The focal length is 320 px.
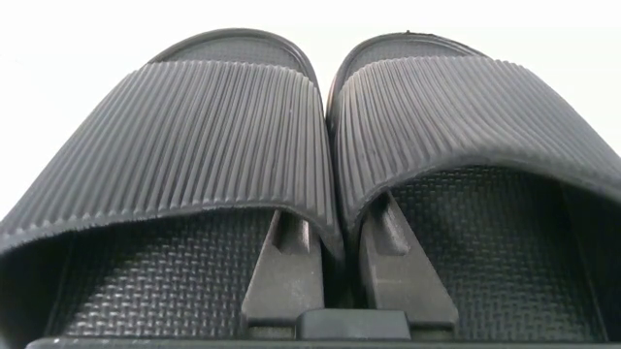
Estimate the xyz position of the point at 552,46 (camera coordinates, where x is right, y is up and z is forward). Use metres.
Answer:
(0.240, 0.125, 0.313)

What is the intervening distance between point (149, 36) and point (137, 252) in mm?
278

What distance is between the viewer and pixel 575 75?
0.297 m

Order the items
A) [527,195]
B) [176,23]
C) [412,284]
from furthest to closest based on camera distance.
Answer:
[176,23] > [527,195] > [412,284]

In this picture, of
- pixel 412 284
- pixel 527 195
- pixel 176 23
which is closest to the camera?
pixel 412 284

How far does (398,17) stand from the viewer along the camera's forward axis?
33.3 cm

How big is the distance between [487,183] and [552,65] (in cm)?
27.7

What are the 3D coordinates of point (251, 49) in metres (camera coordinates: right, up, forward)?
(-0.025, 0.052, 0.136)

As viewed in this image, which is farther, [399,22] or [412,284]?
[399,22]

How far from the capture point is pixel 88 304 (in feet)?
0.286

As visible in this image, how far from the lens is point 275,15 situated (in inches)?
11.98

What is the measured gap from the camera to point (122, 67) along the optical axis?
0.947 ft

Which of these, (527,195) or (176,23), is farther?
(176,23)

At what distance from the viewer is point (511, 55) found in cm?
31.0

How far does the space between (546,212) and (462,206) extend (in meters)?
0.027

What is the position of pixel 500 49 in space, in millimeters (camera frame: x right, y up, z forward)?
(188, 121, 312)

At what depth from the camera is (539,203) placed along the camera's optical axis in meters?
0.108

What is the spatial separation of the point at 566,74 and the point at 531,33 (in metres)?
0.056

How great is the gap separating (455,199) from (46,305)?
129 mm

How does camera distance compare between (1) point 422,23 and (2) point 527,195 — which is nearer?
(2) point 527,195

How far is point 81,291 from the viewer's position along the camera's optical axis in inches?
3.56

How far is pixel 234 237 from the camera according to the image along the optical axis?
0.099 meters
